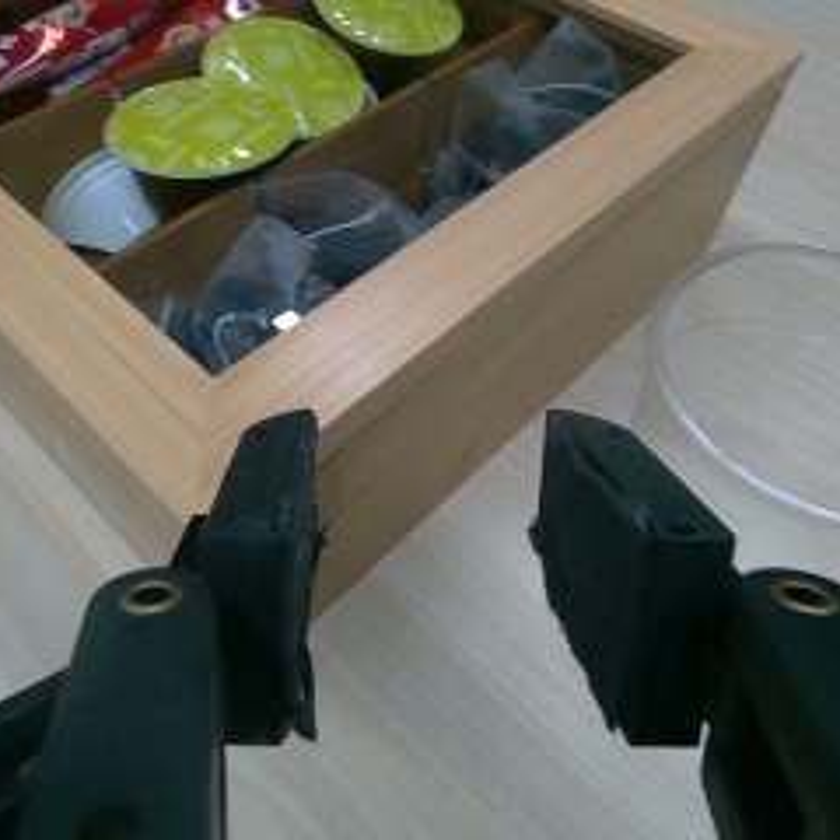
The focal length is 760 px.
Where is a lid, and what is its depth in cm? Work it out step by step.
Position in the image: (197, 127)
Edges: (106, 127), (292, 127)
Apparent size = 292 - 106 = 186 px
Real size ≈ 5.1 cm
Depth = focal length * real size / apparent size = 760 * 5.1 / 186 = 20.8 cm
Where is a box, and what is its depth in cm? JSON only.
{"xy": [439, 355], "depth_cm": 16.5}
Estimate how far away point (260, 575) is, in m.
0.07
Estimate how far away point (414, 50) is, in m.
0.25
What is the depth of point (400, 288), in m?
0.17
